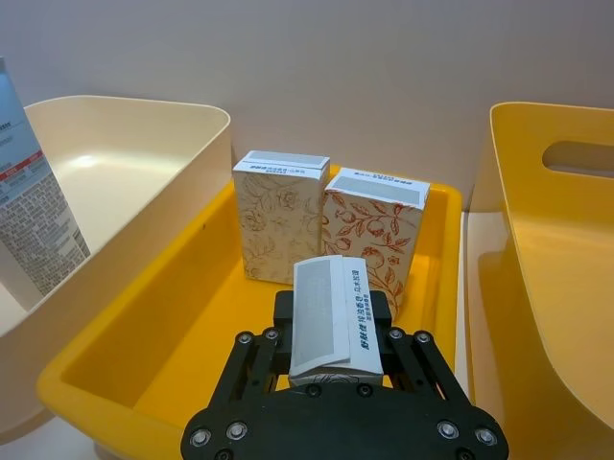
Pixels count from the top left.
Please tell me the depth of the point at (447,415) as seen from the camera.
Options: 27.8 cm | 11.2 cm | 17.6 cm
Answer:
11.2 cm
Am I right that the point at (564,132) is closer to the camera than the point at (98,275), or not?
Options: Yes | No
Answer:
No
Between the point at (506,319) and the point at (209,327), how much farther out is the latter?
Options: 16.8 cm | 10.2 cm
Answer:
10.2 cm
